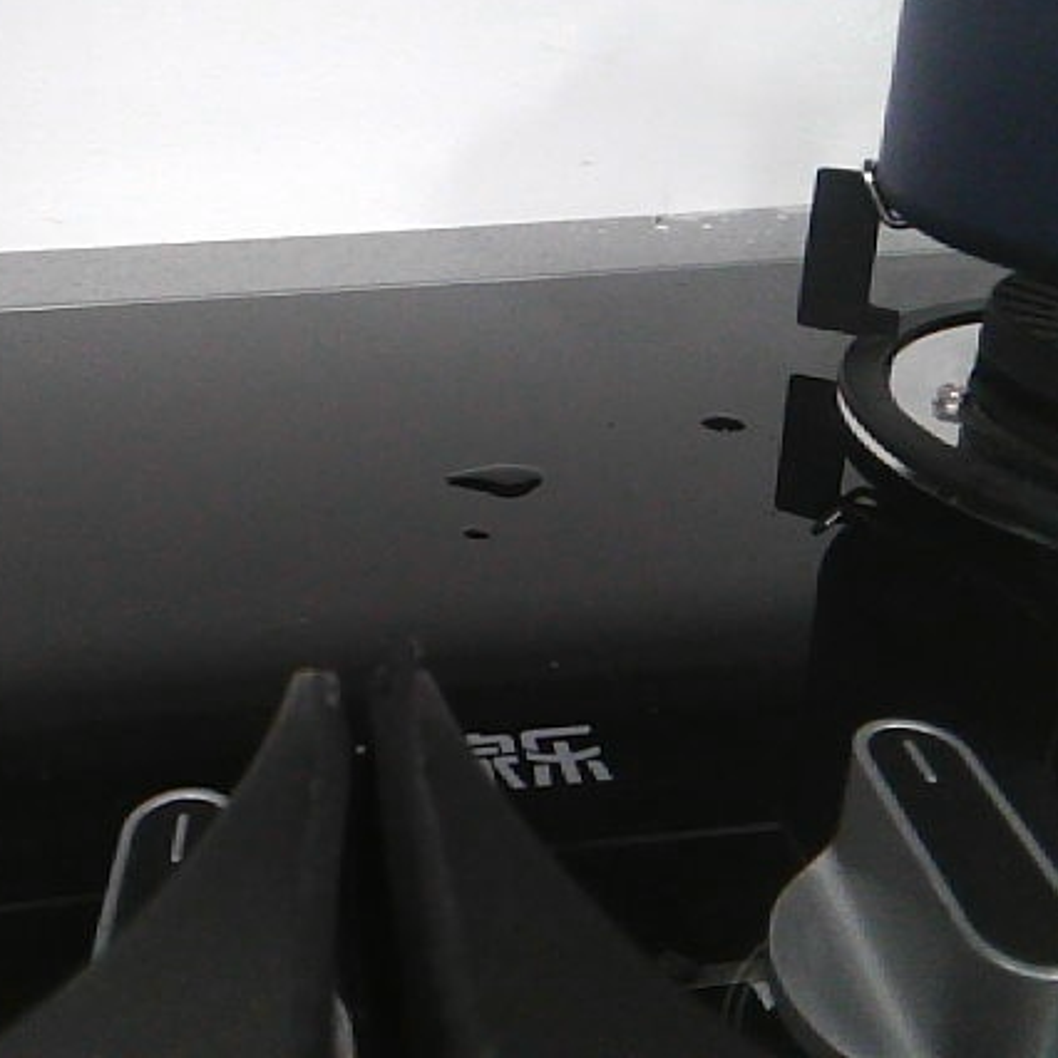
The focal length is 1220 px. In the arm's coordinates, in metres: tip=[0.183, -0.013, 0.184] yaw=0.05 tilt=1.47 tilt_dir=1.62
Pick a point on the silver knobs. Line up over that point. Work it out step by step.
Silver knobs: at (932, 897)
Spot straight below the gripper: below the picture
Error right in the picture ≈ 0.068 m
Error up in the picture ≈ 0.016 m
Picture right, in the arm's axes = (cos(yaw), sin(yaw)) = (cos(0.05), sin(0.05)) = (0.999, 0.050)
Picture up, in the arm's axes = (-sin(yaw), cos(yaw)) = (-0.050, 0.999)
Move = error right × picture right + error up × picture up = 0.068 × (0.999, 0.050) + 0.016 × (-0.050, 0.999) = (0.067, 0.019) m
Target = tip + move = (0.183, -0.013) + (0.067, 0.019) = (0.250, 0.006) m
Distance to move = √(0.067² + 0.019²) = 0.070 m
Already lined up (within 0.02 m)? 0.070 ≥ 0.02, so no
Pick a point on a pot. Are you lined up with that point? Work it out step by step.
Pot: at (1029, 68)
Spot straight below the gripper: below the picture
Error right in the picture ≈ 0.145 m
Error up in the picture ≈ 0.180 m
Picture right, in the arm's axes = (cos(yaw), sin(yaw)) = (cos(0.05), sin(0.05)) = (0.999, 0.050)
Picture up, in the arm's axes = (-sin(yaw), cos(yaw)) = (-0.050, 0.999)
Move = error right × picture right + error up × picture up = 0.145 × (0.999, 0.050) + 0.180 × (-0.050, 0.999) = (0.136, 0.187) m
Target = tip + move = (0.183, -0.013) + (0.136, 0.187) = (0.319, 0.174) m
Distance to move = √(0.136² + 0.187²) = 0.231 m
Lined up (within 0.02 m)? 0.231 ≥ 0.02, so no
